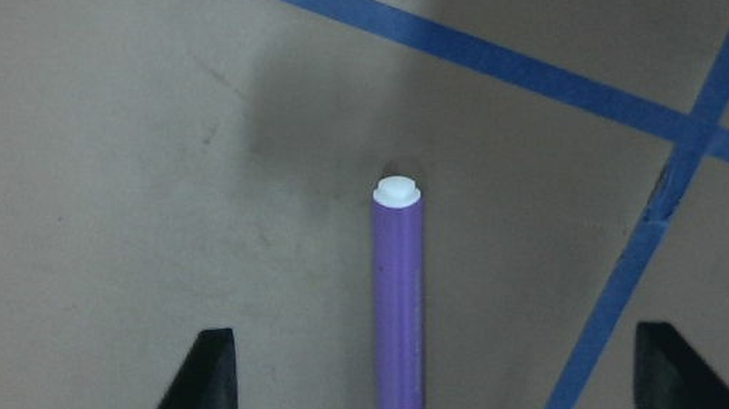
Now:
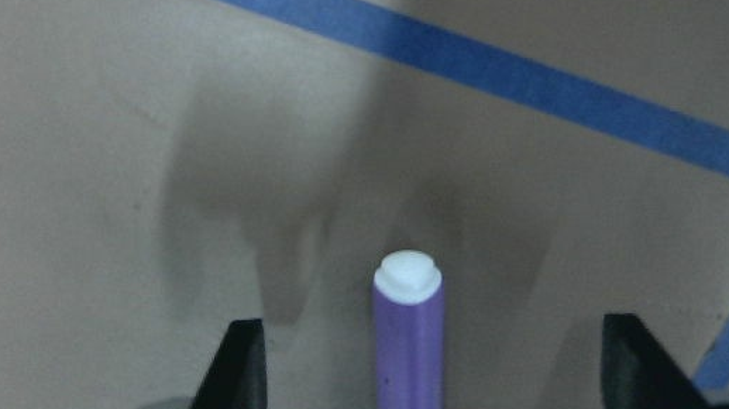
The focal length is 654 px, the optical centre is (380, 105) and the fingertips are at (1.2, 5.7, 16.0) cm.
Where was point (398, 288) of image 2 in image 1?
[389, 200]
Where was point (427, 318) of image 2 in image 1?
[410, 222]
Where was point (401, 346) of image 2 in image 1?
[391, 239]
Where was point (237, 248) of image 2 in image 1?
[283, 173]
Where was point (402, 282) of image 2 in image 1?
[393, 196]
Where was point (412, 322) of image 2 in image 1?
[399, 224]
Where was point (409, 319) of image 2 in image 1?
[397, 222]
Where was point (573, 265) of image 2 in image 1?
[516, 190]
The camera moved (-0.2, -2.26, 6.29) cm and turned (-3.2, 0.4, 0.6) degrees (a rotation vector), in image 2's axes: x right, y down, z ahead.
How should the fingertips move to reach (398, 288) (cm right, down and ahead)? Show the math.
Same point in image 1: (389, 200)
Lens distortion: small
Without the rotation = (389, 200) rotated by (3.2, -0.4, -0.6) degrees = (385, 163)
Shift in y = 163 - 288 = -125 px
Pixels from centre = 163 - 105 = 58 px
Depth = (focal length * move down - pixels from centre * move ahead) / shift = (654 * (-2.26) - 58 * 6.29) / (-125) = (-1478.04 - 364.82) / (-125) = -1842.86 / (-125) = 14.7 cm
Right of the camera = (x - centre x) * depth / focal length = (398 - 380) * 14.7 / 654 = 0.4 cm
Down from the camera = (y - centre y) * depth / focal length = (288 - 105) * 14.7 / 654 = 4.1 cm
From the fingertips = (right, down, depth) - fingertips = (0.4, 4.1, 14.7) - (1.2, 5.7, 16.0) = (-0.8, -1.6, -1.3) cm
Between the fingers? maybe
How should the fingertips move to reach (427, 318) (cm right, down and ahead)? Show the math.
Same point in image 1: (410, 222)
Lens distortion: small
Without the rotation = (410, 222) rotated by (3.2, -0.4, -0.6) degrees = (406, 184)
Shift in y = 184 - 318 = -134 px
Pixels from centre = 184 - 105 = 79 px
Depth = (focal length * move down - pixels from centre * move ahead) / shift = (654 * (-2.26) - 79 * 6.29) / (-134) = (-1478.04 - 496.91) / (-134) = -1974.95 / (-134) = 14.7 cm
Right of the camera = (x - centre x) * depth / focal length = (427 - 380) * 14.7 / 654 = 1.1 cm
Down from the camera = (y - centre y) * depth / focal length = (318 - 105) * 14.7 / 654 = 4.8 cm
From the fingertips = (right, down, depth) - fingertips = (1.1, 4.8, 14.7) - (1.2, 5.7, 16.0) = (-0.1, -0.9, -1.3) cm
Between the fingers? maybe
